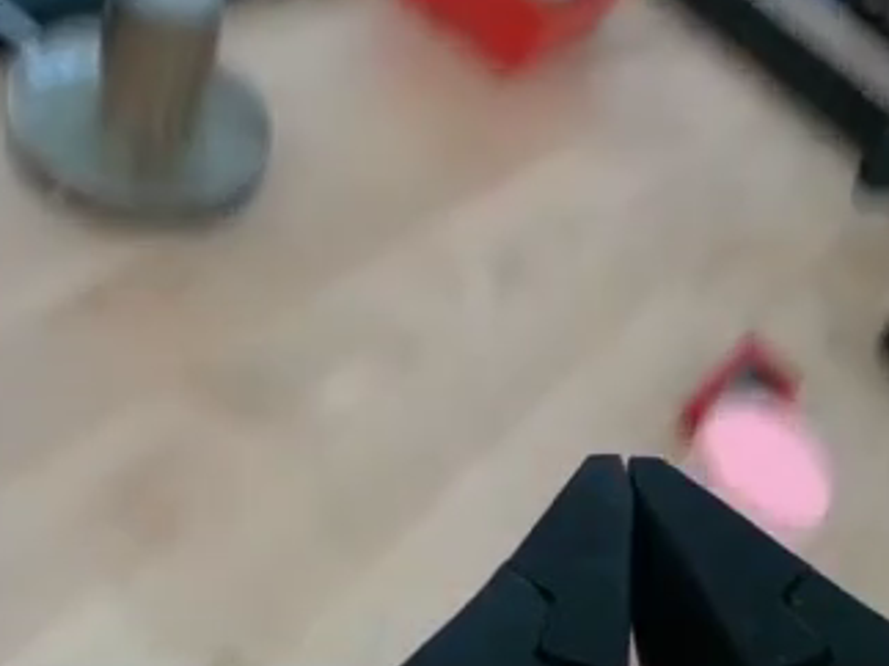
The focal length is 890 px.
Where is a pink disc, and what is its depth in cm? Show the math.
Location: (761, 455)
Edge pixels: (717, 402), (811, 528)
Size in pixels = √((811 - 717)² + (528 - 402)²) = 157 px
Real size ≈ 4.4 cm
Distance from the camera = focal length · real size / size in pixels = 890 · 4.4 / 157 = 24.9 cm
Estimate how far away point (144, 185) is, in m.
0.329
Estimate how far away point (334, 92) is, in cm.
43.1
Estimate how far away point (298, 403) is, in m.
0.321
